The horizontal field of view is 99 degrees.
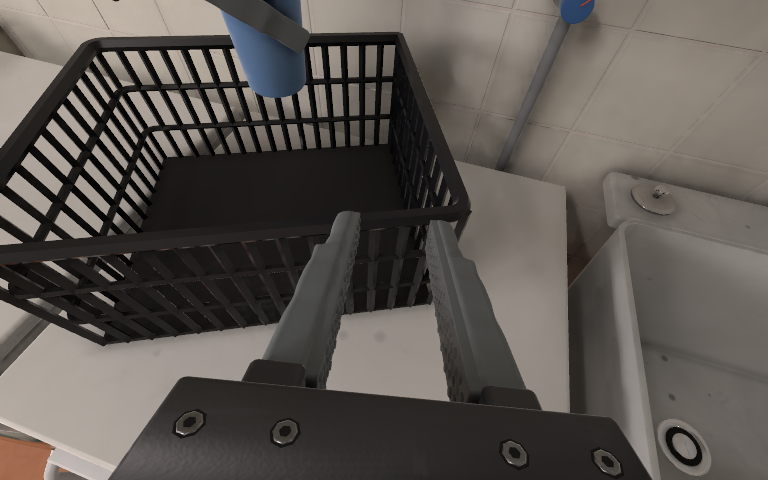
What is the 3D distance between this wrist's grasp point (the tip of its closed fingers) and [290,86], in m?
0.209

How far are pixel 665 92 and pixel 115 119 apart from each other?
750 mm

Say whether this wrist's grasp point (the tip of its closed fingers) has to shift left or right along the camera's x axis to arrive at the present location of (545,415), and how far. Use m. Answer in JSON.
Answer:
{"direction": "right", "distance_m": 0.025}

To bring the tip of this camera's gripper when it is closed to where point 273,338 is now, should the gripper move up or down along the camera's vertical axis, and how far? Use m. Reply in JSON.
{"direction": "down", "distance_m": 0.030}

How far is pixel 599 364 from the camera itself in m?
0.461

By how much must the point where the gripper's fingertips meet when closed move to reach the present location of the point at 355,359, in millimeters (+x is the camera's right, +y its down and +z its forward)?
(-38, 142, 212)

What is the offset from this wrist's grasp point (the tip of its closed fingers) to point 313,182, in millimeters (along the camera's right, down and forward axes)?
(-118, -88, 364)

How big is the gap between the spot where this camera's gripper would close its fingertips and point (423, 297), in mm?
271

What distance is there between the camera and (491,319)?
0.325ft

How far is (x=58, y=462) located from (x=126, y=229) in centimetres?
29.2

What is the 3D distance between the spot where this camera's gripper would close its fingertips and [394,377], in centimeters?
25.8

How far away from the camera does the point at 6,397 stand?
1.122 feet

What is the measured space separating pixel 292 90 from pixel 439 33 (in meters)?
0.306

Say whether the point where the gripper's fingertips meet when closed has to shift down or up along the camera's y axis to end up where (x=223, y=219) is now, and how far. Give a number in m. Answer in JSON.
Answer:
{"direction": "up", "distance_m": 0.025}

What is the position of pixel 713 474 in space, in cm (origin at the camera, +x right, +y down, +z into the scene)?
(58.5, 41.6, 58.6)

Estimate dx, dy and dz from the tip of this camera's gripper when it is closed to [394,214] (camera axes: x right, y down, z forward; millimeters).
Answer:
(4, -16, 95)

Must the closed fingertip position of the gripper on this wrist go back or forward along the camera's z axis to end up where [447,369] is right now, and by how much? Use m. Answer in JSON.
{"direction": "back", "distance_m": 0.070}

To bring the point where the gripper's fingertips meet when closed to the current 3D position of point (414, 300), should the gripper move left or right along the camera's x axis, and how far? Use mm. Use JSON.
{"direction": "right", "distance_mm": 33}

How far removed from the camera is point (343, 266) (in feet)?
0.387

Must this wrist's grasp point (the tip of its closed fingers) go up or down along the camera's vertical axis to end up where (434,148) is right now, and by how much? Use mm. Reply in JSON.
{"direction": "up", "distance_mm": 84}
